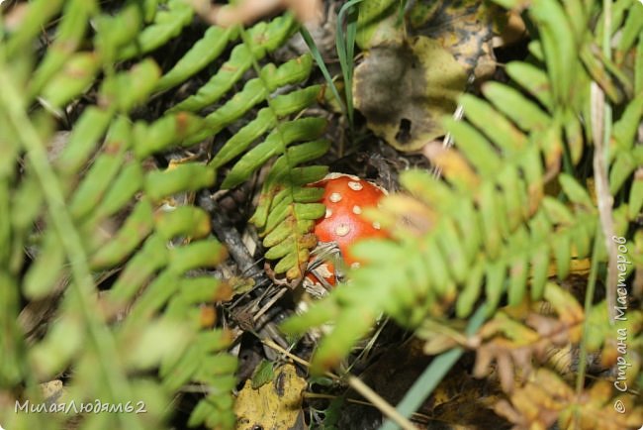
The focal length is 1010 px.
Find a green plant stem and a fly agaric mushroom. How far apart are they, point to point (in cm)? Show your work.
Green plant stem: at (321, 66), depth ≈ 52.4 cm
Fly agaric mushroom: at (342, 224), depth ≈ 55.0 cm
Offset in the image plane ≈ 8.2 cm
Depth offset = 55.0 - 52.4 = 2.6 cm
Total distance = sqrt(offset in the image plane^2 + depth offset^2) = sqrt(8.2^2 + 2.6^2) = 8.6 cm
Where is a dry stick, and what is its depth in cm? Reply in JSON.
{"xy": [604, 185], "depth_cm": 40.9}
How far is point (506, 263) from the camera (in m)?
0.398
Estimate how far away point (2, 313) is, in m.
0.371
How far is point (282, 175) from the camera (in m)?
0.512
